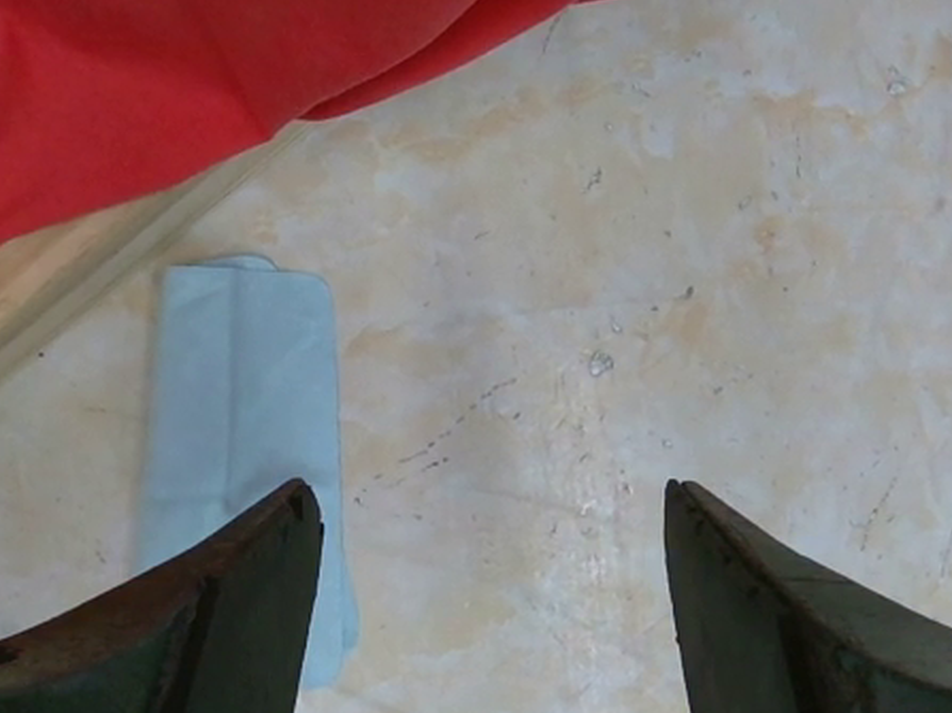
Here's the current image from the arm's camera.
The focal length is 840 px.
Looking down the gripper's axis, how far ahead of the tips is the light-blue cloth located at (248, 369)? Approx. 9.4 cm.
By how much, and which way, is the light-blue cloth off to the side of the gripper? Should be 7.8 cm to the left.
